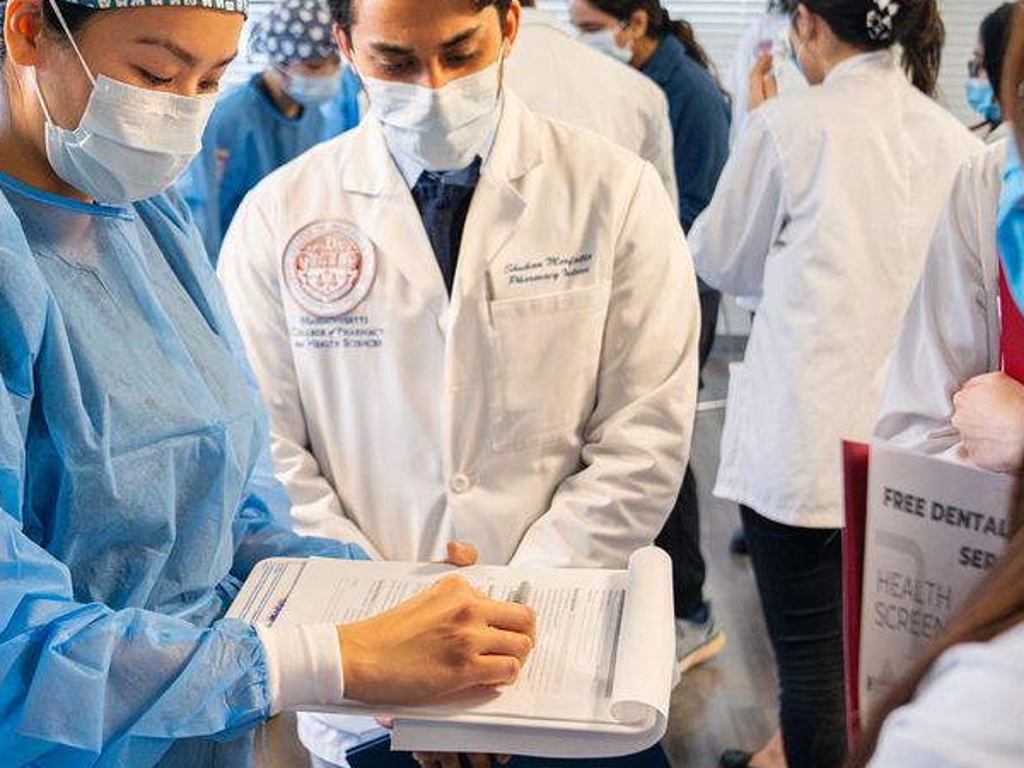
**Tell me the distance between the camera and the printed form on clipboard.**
around 1.22 m

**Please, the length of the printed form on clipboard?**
around 0.26 m

